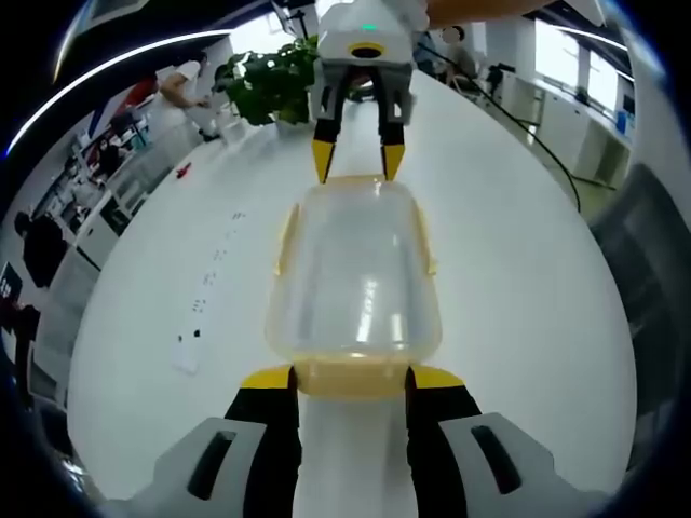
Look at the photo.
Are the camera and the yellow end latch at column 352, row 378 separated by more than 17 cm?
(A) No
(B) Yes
(A) No
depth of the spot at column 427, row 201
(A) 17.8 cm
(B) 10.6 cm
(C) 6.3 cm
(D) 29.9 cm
(D) 29.9 cm
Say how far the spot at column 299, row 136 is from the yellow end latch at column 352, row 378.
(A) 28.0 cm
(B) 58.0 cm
(B) 58.0 cm
